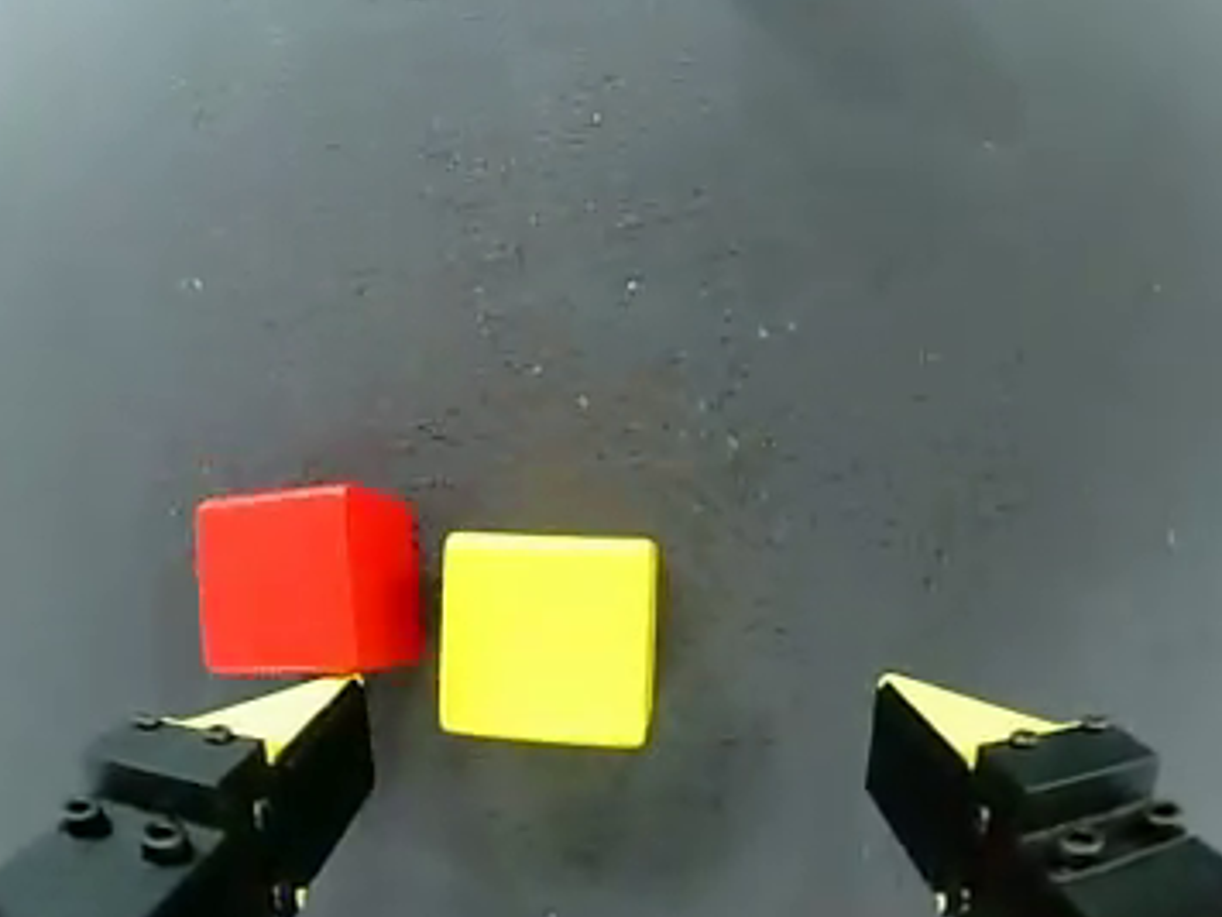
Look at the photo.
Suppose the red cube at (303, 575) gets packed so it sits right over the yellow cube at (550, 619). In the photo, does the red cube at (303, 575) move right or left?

right

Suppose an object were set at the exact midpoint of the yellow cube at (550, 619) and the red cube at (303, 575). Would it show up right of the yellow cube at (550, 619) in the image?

no

